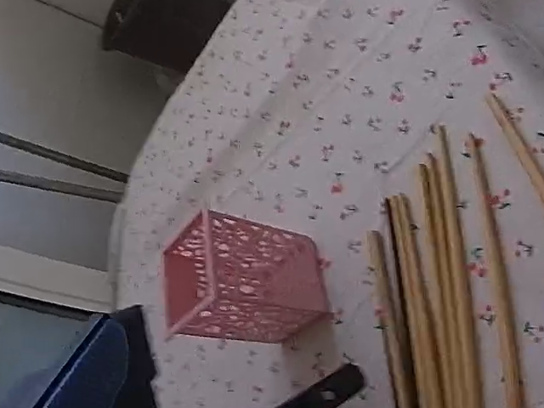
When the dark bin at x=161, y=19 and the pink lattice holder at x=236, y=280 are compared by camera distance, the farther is the dark bin.
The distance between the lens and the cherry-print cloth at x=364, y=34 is 44.9 cm.
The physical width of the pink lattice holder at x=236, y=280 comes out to 12.3 cm.
